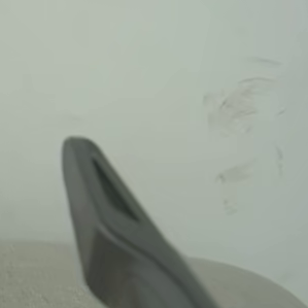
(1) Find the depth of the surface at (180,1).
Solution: 61.0 cm
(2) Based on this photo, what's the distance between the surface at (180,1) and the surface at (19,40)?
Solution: 18.7 cm
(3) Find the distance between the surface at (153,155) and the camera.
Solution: 66.8 cm
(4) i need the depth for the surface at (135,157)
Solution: 66.2 cm
